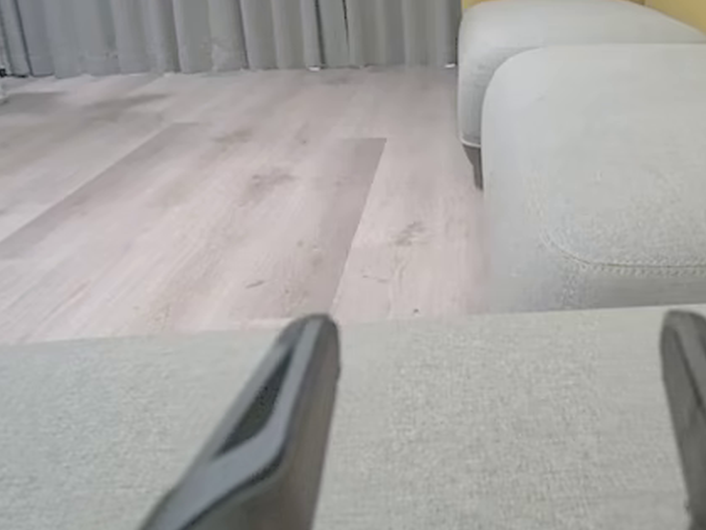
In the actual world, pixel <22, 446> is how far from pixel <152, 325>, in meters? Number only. 0.981
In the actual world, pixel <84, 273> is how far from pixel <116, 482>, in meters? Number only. 1.302
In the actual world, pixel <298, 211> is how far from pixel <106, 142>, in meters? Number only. 0.979
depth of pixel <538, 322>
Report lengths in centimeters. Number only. 43.8
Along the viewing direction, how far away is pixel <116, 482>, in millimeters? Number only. 332
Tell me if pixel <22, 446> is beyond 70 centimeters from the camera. no
